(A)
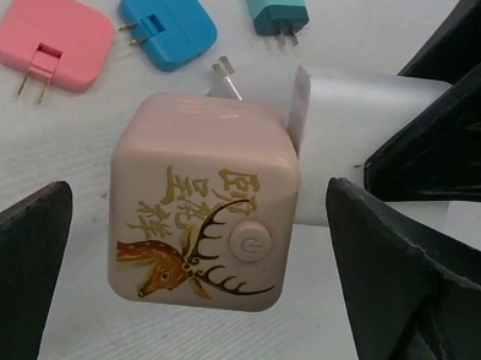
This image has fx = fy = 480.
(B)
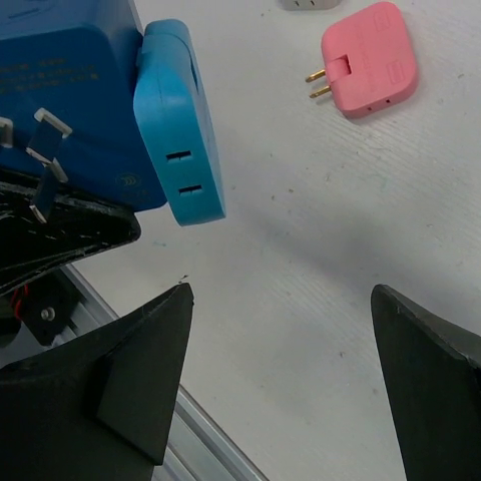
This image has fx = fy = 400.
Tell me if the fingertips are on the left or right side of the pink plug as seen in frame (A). Right
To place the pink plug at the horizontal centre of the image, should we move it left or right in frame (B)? Left
